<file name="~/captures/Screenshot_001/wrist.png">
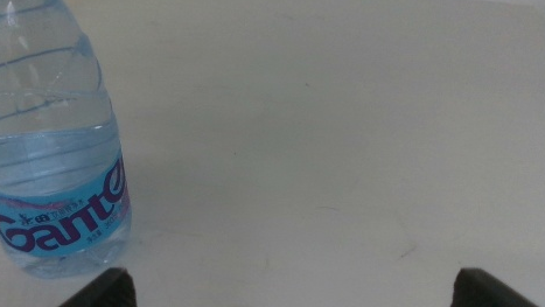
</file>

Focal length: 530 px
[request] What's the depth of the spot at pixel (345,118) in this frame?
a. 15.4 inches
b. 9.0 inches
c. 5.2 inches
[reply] a
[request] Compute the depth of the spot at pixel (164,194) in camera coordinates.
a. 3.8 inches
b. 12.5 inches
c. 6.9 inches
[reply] b
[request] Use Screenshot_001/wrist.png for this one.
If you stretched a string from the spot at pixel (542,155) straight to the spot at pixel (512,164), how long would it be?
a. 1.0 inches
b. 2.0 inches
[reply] a
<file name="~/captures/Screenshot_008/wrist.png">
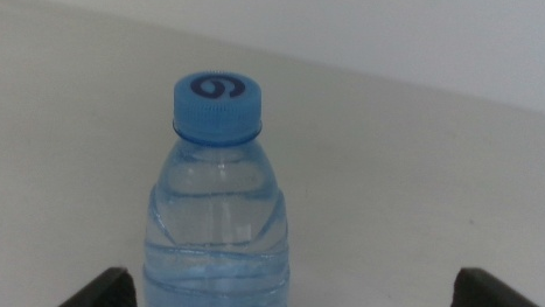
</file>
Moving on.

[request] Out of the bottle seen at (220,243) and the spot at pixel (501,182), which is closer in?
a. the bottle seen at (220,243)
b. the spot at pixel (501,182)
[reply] a
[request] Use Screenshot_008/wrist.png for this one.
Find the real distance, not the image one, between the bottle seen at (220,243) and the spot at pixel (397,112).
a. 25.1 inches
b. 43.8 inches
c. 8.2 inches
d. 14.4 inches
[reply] d
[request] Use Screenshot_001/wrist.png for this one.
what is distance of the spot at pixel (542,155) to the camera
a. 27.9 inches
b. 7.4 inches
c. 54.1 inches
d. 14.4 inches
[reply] d
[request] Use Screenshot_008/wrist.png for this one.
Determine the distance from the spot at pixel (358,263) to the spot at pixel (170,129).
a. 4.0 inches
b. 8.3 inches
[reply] b
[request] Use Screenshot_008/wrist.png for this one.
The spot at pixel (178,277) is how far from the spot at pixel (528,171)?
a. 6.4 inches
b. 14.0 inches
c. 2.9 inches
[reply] b
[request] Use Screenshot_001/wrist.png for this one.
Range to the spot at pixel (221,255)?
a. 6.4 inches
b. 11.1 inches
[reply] b
